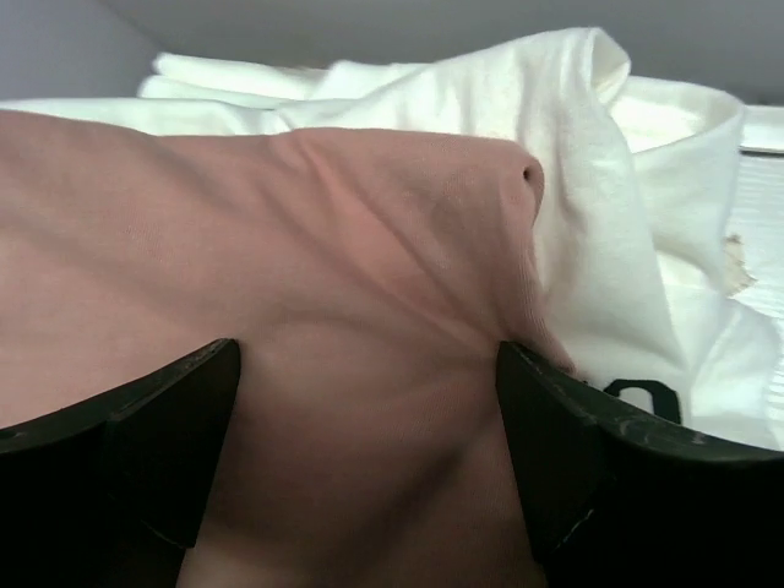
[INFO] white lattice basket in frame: No
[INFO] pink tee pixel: (308, 271)
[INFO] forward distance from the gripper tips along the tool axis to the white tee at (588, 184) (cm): 2.3
